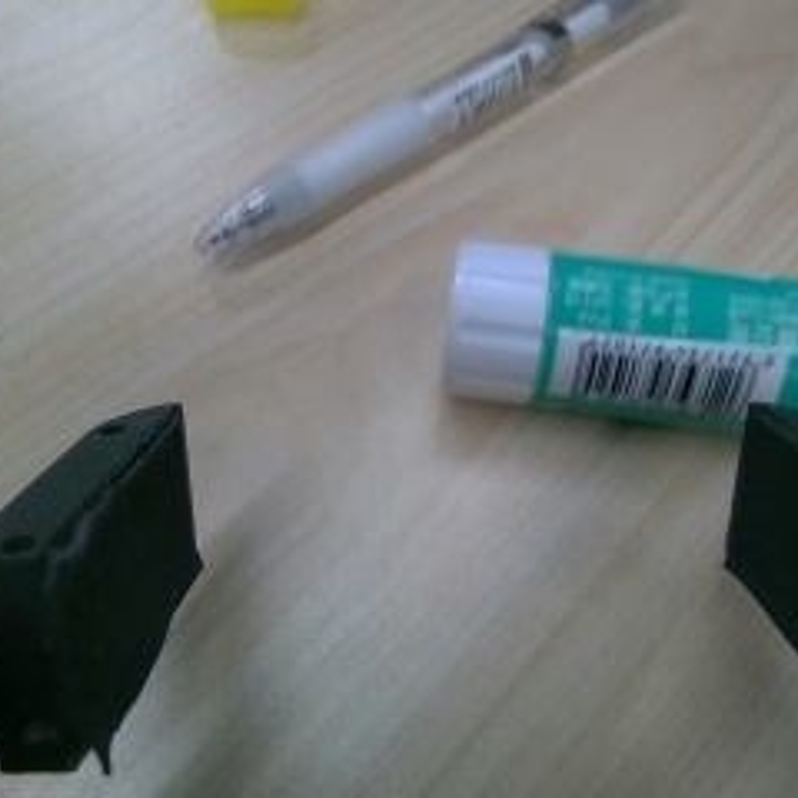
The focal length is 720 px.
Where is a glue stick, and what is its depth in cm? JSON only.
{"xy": [646, 340], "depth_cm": 10.4}
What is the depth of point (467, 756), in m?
0.099
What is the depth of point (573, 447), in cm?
12.2
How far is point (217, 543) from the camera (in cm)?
11.4
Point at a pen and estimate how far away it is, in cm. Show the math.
Position in the image: (370, 147)
Edge pixels: (416, 90), (442, 137)
Size in the image = sqrt((442 - 416)^2 + (137 - 90)^2) = 54 px
True size: about 1.1 cm
Distance = focal length * true size / size in the image = 720 * 1.1 / 54 = 14.7 cm
